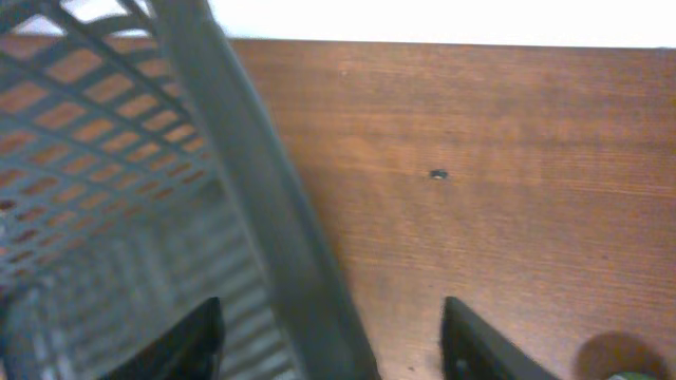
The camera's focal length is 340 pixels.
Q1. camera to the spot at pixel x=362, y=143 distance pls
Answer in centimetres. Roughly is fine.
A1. 37 centimetres.

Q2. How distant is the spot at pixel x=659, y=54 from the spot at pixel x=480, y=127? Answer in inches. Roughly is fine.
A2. 7 inches.

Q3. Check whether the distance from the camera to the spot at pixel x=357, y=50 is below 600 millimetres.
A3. Yes.

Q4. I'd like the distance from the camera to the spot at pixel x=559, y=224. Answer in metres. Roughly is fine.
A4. 0.32 metres.

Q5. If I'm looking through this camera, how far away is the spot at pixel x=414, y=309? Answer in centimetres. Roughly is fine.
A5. 33 centimetres.

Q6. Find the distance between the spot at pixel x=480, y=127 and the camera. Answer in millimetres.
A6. 350 millimetres.

